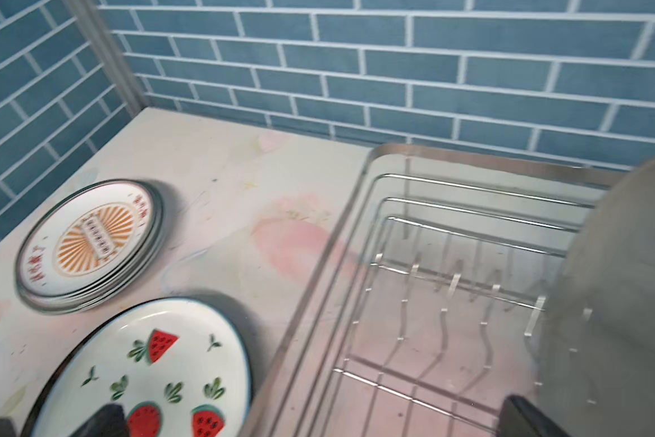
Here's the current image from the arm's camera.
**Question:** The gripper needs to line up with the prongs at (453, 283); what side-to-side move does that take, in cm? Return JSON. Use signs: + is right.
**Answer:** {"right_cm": 15.7}

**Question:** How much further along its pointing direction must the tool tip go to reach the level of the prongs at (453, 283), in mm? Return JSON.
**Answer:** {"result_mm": 257}

